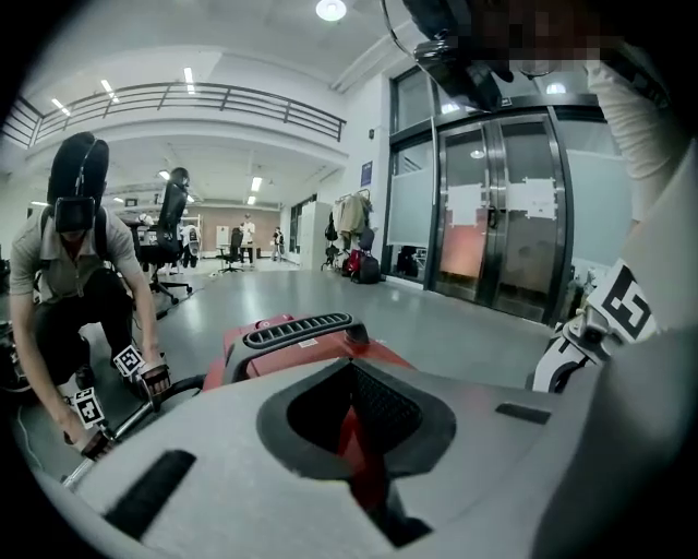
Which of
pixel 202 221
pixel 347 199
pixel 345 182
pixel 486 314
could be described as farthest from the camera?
pixel 202 221

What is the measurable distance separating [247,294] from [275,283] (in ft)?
1.999

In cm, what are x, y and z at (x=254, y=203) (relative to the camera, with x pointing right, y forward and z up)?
(-429.8, 651.2, 337.1)

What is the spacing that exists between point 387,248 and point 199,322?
9.732 ft

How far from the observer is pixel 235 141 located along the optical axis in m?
2.093

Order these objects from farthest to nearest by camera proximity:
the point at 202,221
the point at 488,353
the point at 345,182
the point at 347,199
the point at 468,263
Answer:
the point at 202,221 > the point at 345,182 > the point at 347,199 > the point at 468,263 > the point at 488,353

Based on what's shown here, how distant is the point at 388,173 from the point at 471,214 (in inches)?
69.45

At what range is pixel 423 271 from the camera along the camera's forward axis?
2553 millimetres

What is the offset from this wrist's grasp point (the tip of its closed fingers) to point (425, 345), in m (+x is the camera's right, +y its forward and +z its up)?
(0.465, 0.805, -0.367)

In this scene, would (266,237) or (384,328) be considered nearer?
(384,328)

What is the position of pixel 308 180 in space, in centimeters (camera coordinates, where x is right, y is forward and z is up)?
(-129.8, 469.1, 307.7)

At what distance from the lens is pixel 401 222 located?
9.089ft

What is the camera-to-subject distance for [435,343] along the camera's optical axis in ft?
3.075

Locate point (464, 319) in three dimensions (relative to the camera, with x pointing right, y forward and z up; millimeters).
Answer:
(1079, 1332, -394)

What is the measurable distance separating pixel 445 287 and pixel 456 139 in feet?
7.328

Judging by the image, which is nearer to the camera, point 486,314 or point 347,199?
point 486,314

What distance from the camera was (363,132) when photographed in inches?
110.13

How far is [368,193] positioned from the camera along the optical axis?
2.734 m

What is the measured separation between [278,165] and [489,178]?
4.512 m

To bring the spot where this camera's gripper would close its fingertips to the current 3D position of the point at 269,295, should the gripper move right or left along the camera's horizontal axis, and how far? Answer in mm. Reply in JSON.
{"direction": "left", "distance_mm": 848}

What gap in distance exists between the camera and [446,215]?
2068mm

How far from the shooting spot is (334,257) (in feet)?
10.881

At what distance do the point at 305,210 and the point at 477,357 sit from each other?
4551mm

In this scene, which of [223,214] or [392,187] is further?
[223,214]

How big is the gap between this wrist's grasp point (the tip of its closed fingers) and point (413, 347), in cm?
94.1

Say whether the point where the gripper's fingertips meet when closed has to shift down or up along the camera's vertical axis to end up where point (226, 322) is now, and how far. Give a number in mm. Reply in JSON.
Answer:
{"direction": "down", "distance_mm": 259}

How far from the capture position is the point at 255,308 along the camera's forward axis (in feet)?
4.154
